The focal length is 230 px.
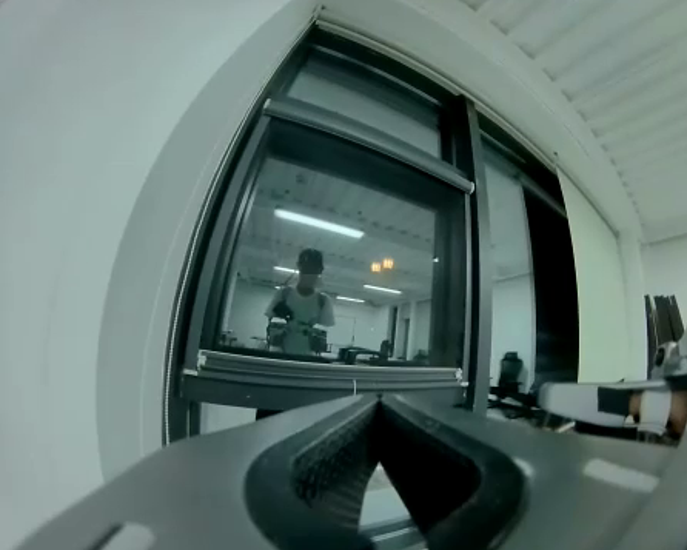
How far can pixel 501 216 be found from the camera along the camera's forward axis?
42.01 inches

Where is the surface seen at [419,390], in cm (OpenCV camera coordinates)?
(19.8, 31.3, 55.8)

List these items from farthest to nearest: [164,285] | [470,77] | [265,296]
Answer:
[470,77] > [265,296] > [164,285]

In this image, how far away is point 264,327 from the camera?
55.2cm

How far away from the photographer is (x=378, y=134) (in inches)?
25.16

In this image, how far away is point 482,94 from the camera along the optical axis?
2.766 feet

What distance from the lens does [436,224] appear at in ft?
2.50

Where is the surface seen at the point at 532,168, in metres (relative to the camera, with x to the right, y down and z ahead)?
(1.163, -0.699, 1.109)

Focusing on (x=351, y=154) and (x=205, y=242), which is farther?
(x=351, y=154)

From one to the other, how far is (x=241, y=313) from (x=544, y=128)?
1698 millimetres

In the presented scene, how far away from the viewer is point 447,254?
730mm

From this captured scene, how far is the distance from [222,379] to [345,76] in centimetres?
124.3

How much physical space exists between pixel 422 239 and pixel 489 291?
27.7 centimetres

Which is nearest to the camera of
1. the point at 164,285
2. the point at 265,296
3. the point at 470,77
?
the point at 164,285

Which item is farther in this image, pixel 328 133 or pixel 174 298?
pixel 328 133

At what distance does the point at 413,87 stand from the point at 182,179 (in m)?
1.11

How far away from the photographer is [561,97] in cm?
81.7

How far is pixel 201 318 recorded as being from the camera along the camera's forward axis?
1.439 ft

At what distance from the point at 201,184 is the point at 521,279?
4.616ft

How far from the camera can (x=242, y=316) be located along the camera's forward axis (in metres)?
0.54

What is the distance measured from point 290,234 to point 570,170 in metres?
1.81

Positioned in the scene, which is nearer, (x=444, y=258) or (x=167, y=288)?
(x=167, y=288)

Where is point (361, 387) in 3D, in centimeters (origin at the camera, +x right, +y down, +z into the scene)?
(3.7, 27.1, 52.4)
